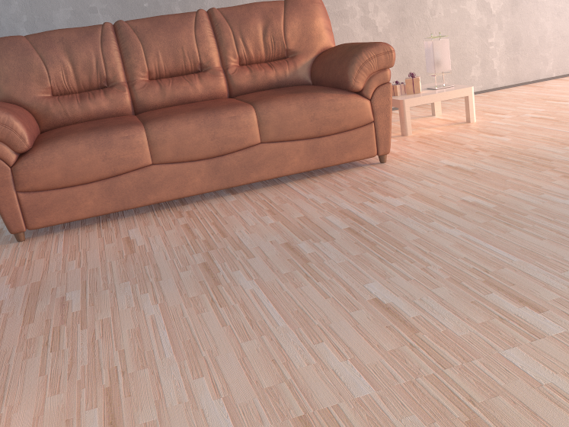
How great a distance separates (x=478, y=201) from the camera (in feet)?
9.22

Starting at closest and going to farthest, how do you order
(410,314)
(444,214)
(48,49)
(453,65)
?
(410,314) → (444,214) → (48,49) → (453,65)

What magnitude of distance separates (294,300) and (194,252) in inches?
29.2

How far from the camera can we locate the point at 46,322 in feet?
7.49

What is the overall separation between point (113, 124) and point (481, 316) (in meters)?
2.28

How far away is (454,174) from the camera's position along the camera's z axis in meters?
3.29

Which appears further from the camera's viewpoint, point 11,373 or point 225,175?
point 225,175

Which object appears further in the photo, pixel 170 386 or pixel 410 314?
pixel 410 314

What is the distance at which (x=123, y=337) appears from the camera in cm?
207

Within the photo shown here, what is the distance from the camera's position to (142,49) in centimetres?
394

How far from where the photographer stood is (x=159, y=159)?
339 centimetres

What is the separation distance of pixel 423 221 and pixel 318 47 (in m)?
1.89

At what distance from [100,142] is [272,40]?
136 cm

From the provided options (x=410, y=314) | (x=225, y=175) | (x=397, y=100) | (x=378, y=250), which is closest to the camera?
(x=410, y=314)

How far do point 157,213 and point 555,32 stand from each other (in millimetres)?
4153

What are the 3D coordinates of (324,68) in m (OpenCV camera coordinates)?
(0.23, -0.85, 3.95)

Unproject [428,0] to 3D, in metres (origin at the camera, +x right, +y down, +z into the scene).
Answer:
(1.17, -1.72, 5.44)

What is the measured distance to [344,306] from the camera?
202cm

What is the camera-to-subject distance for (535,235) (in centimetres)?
233

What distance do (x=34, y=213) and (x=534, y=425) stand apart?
2621 mm

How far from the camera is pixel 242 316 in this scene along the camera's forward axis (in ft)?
6.81

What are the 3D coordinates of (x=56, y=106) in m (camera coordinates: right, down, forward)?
(-1.25, -0.59, 3.79)

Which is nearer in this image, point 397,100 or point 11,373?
point 11,373
